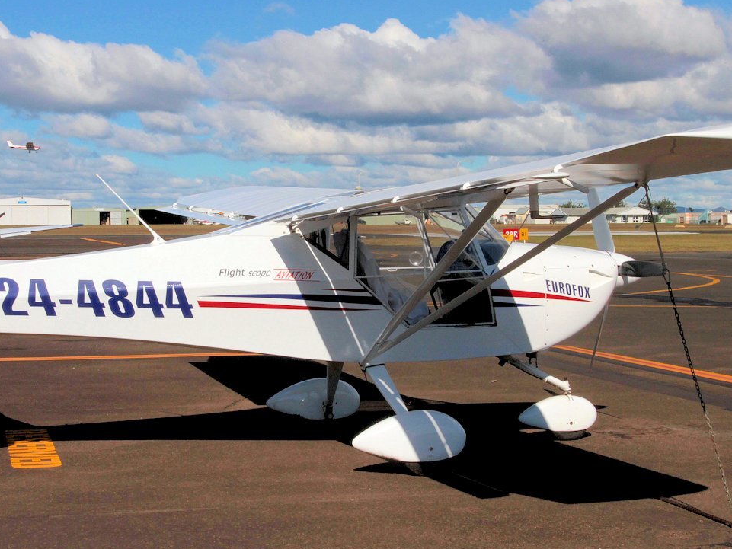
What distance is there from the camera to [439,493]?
621 centimetres

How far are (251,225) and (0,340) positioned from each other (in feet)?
26.9

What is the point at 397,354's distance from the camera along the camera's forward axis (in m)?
7.52

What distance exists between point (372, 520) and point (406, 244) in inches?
109

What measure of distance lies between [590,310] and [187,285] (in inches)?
145

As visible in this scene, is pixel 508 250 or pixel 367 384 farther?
pixel 367 384

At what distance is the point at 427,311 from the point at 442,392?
2.42 m

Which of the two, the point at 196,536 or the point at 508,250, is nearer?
the point at 196,536

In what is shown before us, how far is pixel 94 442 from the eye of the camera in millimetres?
7411

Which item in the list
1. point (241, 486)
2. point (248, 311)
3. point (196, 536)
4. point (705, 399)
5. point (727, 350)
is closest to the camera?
point (196, 536)

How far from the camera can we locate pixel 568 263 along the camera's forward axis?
8.27m

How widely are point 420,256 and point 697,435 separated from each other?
288cm

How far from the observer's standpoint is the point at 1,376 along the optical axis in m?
10.6

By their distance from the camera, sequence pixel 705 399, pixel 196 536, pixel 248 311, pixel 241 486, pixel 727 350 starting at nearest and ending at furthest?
pixel 196 536 → pixel 241 486 → pixel 248 311 → pixel 705 399 → pixel 727 350

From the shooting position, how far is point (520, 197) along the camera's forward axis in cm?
645

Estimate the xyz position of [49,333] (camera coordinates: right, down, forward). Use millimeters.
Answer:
(-2503, 469, 6872)

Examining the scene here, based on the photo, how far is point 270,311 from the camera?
737cm

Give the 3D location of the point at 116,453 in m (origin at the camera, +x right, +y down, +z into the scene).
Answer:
(-2.02, 1.45, 7.06)

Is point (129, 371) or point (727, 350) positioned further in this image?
point (727, 350)

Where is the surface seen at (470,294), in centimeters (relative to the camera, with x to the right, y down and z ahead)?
(82, 16, 705)

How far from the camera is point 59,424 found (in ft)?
26.4

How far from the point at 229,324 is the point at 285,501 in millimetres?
1862

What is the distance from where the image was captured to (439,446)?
264 inches
